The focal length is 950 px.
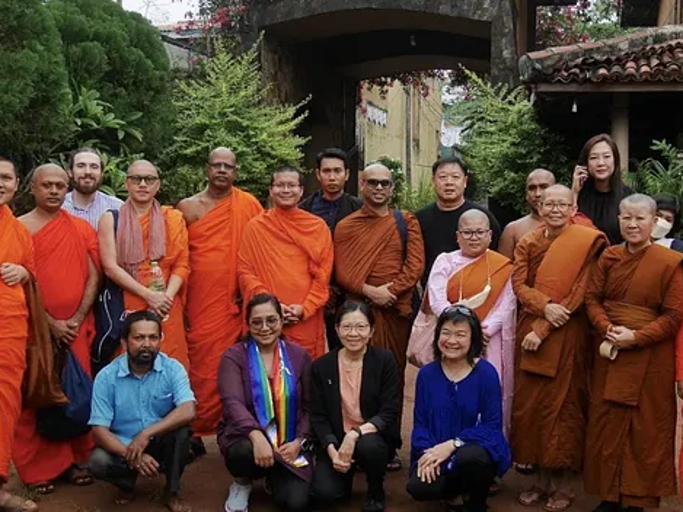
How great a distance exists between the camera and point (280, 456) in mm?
4939

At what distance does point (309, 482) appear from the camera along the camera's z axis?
4952mm

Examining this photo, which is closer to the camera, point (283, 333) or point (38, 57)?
point (283, 333)

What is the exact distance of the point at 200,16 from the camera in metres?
14.7

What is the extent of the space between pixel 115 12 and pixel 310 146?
19.5ft

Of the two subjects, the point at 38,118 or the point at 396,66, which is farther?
the point at 396,66

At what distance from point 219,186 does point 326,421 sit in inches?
69.1

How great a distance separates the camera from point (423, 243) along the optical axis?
19.1ft

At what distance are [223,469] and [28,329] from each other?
1503 millimetres

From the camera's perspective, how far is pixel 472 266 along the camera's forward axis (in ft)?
17.3

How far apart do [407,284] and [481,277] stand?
553 millimetres

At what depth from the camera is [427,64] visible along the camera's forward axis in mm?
18166

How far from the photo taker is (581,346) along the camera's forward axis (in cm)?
499

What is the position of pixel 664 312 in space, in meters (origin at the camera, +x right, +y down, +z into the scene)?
(1.61, 0.28, 4.63)

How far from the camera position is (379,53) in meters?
17.5

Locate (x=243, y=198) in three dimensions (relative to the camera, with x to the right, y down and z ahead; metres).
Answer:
(-0.62, -0.37, 6.11)

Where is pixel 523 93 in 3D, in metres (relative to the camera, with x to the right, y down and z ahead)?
(2.47, -2.20, 12.70)

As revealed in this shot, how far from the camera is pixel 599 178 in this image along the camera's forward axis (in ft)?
18.2

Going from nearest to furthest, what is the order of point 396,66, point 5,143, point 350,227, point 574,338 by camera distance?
1. point 574,338
2. point 350,227
3. point 5,143
4. point 396,66

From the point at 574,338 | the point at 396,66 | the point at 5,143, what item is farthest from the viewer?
the point at 396,66

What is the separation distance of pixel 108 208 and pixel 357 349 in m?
1.90

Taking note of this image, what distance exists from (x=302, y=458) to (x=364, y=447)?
1.20 ft

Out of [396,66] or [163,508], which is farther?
[396,66]
